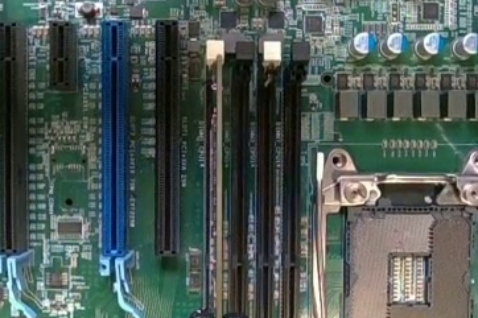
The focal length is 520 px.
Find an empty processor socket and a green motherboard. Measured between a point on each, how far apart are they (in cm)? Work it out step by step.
Empty processor socket: pixel (408, 277), depth ≈ 20.4 cm
Green motherboard: pixel (70, 189), depth ≈ 20.9 cm
Offset across the image ≈ 13.9 cm
Depth offset = 20.9 - 20.4 = 0.5 cm
Total distance = √(offset across the image² + depth offset²) = √(13.9² + 0.5²) = 13.9 cm
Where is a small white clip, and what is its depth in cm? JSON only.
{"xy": [214, 52], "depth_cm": 18.8}
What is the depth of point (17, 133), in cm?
20.6
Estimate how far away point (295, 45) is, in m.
0.187
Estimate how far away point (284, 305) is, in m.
0.205
